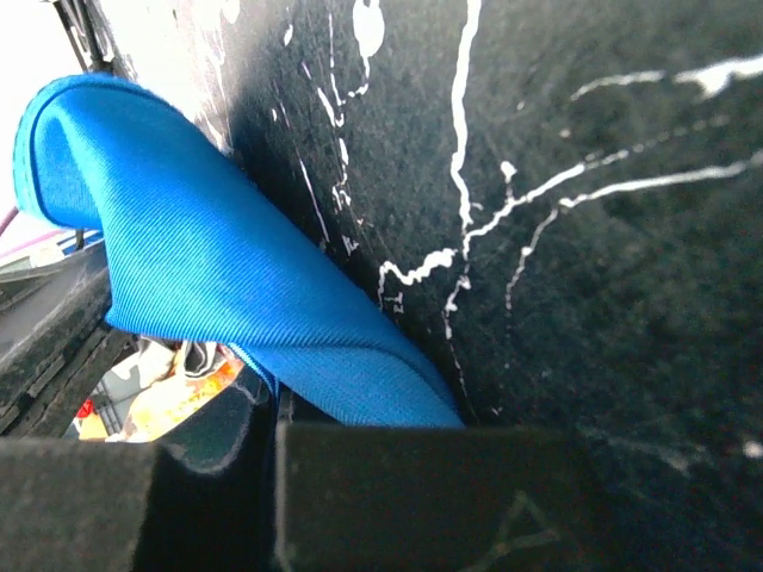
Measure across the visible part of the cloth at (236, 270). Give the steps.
Physical span ≈ 3.1 cm
Edges: (171, 337), (287, 220)
Span in pixels = sqrt((287 - 171)^2 + (337 - 220)^2) = 165 px
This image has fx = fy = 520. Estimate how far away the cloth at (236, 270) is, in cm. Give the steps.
Distance from the camera = focal length * physical span / span in pixels = 520 * 3.1 / 165 = 9.8 cm
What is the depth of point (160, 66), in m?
0.184
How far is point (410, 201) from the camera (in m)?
0.068
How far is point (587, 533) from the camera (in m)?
0.030
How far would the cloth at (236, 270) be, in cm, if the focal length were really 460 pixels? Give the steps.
Distance from the camera = focal length * physical span / span in pixels = 460 * 3.1 / 165 = 8.6 cm
